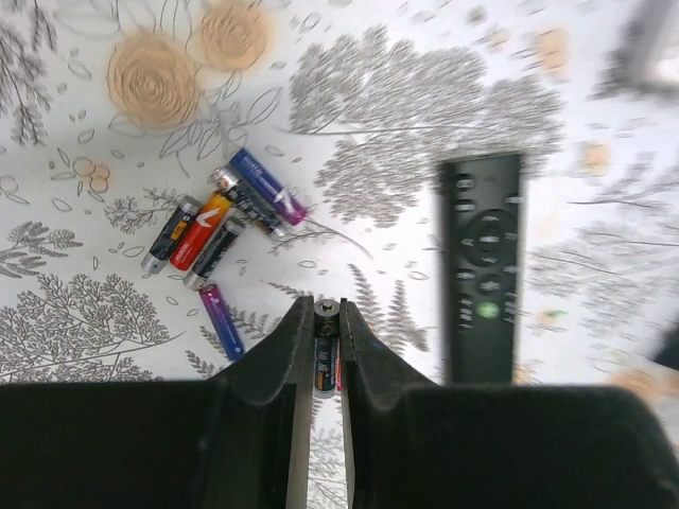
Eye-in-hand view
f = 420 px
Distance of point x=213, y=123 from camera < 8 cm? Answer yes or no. No.
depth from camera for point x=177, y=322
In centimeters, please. About 22.4 cm.
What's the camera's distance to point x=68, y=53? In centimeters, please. About 17.5 cm.
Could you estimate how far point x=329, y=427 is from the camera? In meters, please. About 0.257 m.
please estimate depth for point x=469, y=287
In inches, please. About 8.3 in.
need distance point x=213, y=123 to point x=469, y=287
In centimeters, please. About 14.7 cm.
